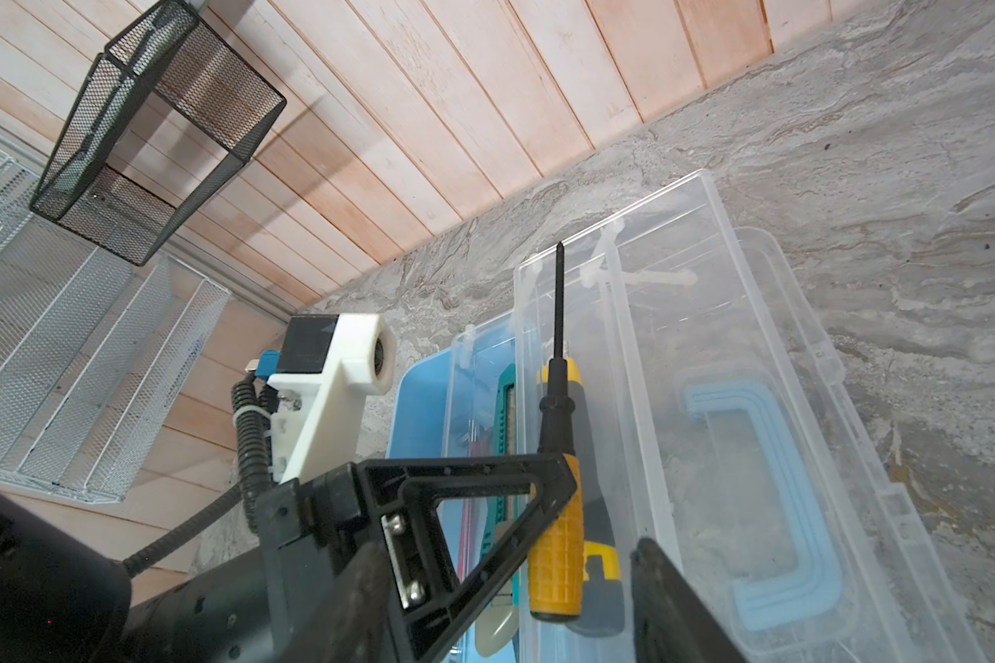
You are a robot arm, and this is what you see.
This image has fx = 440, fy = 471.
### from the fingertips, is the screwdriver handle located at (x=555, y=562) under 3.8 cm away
no

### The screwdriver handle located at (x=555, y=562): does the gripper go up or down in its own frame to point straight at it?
down

